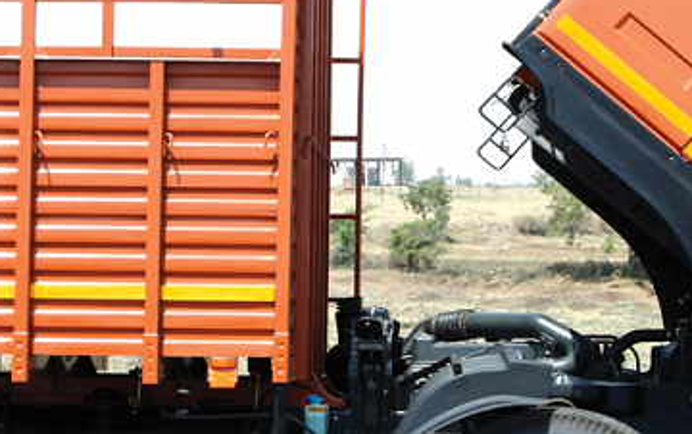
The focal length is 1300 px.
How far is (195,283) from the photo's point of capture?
5.68 metres

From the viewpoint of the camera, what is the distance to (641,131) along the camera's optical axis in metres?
5.61

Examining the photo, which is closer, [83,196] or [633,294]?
[83,196]

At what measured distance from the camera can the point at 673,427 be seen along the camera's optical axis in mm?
6034

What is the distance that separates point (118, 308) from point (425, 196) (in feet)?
157

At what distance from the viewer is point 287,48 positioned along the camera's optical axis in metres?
5.67

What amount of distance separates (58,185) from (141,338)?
2.47 ft

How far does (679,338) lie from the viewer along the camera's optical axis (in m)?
6.32

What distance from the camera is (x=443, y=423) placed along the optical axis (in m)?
5.70

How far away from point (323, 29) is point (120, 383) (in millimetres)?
2016

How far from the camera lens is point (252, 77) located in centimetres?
571

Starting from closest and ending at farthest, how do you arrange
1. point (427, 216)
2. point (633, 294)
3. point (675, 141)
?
point (675, 141)
point (633, 294)
point (427, 216)

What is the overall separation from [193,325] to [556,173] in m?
1.98

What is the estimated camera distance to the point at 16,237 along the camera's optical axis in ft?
18.6

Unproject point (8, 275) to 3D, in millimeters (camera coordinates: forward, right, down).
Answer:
(5693, -1454, 254)

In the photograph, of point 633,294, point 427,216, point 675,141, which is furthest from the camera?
point 427,216

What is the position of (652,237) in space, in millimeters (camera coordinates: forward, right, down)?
(6114, 1461, 96)

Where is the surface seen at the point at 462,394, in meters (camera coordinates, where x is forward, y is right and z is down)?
(5.80, 0.52, 0.80)

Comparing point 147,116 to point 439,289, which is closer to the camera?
point 147,116

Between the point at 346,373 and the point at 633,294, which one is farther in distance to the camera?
the point at 633,294

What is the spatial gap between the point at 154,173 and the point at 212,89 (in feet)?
1.47

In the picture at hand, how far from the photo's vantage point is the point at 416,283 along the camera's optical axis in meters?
39.6

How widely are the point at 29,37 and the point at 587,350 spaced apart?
118 inches
